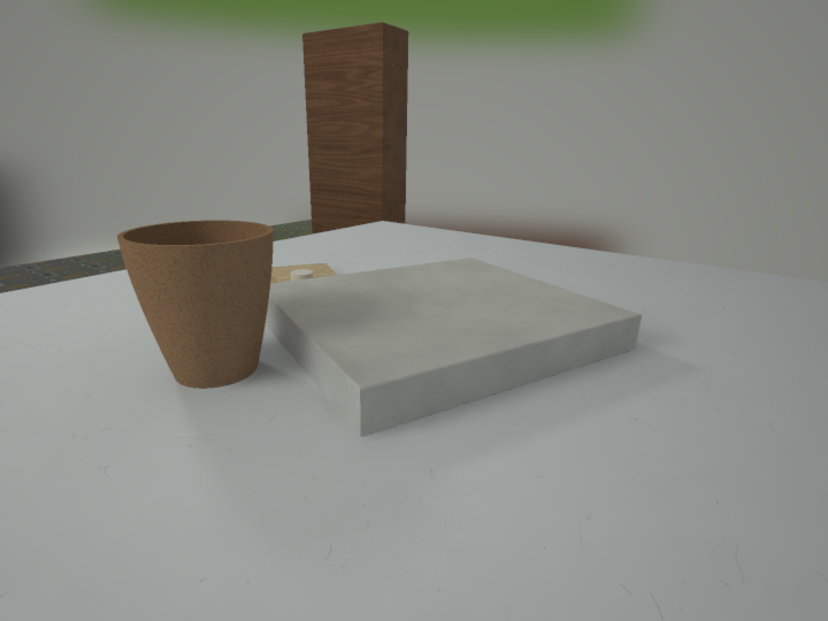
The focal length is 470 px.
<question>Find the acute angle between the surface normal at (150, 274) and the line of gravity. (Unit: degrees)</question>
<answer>82°</answer>
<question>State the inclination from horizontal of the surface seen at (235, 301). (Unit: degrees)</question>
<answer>80°</answer>
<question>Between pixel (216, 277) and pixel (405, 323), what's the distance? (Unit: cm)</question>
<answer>11.4 centimeters</answer>
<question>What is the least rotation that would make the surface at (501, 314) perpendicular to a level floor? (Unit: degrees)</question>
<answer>90°</answer>
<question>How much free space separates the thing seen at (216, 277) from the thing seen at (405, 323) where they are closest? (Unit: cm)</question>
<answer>1.5 centimeters</answer>
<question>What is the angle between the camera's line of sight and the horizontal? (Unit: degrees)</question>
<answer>20°</answer>
